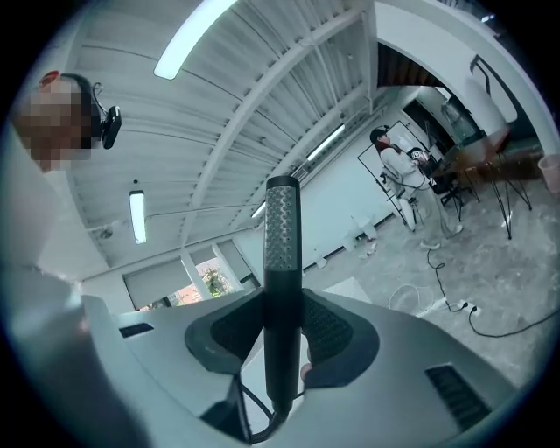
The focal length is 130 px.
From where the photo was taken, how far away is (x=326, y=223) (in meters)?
4.215

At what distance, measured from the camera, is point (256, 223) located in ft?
16.872

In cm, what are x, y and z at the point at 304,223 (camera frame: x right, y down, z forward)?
(70.6, -6.8, 458.0)

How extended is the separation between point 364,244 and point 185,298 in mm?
4762

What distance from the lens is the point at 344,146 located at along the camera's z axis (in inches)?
130.72

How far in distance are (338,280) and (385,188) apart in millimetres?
2036

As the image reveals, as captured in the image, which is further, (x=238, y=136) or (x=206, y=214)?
(x=206, y=214)

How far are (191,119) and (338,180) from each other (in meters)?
3.872

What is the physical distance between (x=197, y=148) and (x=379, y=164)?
120.89 inches

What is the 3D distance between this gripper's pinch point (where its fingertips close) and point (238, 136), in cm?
230.8

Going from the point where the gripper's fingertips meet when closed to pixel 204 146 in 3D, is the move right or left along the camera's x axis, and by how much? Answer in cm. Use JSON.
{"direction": "left", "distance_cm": 112.6}

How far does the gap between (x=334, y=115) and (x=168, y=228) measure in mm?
4336

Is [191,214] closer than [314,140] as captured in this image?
Yes

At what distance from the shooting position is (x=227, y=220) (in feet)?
12.930

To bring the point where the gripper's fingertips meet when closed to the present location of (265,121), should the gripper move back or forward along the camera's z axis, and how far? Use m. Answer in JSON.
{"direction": "forward", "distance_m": 1.668}

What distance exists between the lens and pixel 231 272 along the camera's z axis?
3.624 m

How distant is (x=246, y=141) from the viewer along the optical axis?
193.1 cm

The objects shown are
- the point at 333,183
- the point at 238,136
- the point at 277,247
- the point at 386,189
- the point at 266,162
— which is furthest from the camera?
the point at 333,183

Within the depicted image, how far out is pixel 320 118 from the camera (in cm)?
234.2

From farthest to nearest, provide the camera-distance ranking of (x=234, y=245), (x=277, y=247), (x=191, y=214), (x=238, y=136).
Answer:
(x=234, y=245) > (x=191, y=214) > (x=238, y=136) > (x=277, y=247)

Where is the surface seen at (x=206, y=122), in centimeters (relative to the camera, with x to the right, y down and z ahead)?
(-97.6, -129.7, 124.7)

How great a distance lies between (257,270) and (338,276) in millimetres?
2771

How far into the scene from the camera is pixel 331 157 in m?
3.542

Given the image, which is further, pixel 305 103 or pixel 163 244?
pixel 163 244

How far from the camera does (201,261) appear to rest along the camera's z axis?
331.2cm

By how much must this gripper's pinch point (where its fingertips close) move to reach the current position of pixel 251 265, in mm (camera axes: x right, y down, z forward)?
(-1117, 1335, 4257)

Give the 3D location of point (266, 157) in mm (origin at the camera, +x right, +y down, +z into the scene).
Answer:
(-376, -1446, 2610)
